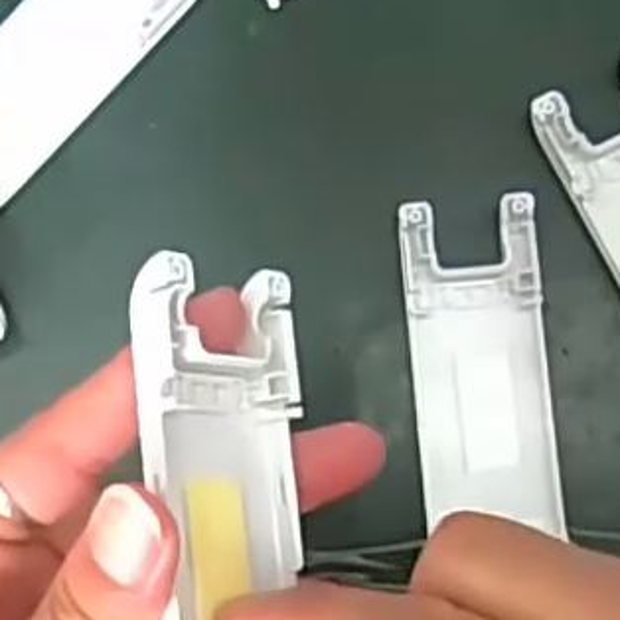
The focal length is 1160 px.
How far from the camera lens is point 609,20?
35.4 cm

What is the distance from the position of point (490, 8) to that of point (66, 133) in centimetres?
13.4

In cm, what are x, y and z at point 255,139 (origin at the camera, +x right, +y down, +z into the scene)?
(-1.7, -5.3, 36.1)

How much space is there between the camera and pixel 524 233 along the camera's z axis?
34.2 cm

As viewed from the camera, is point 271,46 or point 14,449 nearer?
point 14,449

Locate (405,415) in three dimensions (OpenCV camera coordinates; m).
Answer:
(0.028, 0.031, 0.339)

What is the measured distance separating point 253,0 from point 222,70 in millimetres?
23

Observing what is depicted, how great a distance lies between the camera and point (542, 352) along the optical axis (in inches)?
13.46

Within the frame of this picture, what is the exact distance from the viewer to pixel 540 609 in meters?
0.195

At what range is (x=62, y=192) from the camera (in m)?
0.357

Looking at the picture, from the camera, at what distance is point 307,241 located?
35.5cm

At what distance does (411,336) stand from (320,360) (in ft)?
0.092

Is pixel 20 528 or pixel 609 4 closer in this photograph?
pixel 20 528

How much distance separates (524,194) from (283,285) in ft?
0.372

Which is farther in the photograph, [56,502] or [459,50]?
[459,50]

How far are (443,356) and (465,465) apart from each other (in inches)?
1.27

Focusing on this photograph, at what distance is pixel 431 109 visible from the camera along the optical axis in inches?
13.92

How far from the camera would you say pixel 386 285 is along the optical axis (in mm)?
347

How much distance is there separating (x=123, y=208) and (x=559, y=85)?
0.446 ft

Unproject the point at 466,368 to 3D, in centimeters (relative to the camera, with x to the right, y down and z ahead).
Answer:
(4.6, 1.7, 34.1)

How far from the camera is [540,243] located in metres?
0.344
